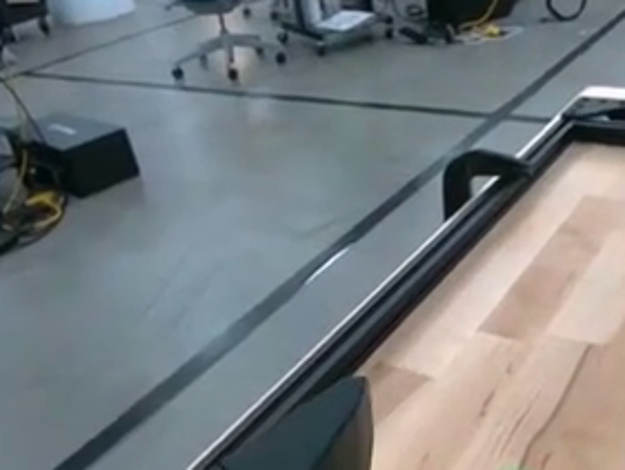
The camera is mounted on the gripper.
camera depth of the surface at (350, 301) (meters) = 2.06
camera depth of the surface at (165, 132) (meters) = 3.65
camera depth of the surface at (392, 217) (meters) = 2.48
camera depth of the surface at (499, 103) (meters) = 3.28
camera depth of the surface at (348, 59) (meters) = 4.27
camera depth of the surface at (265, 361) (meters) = 1.90
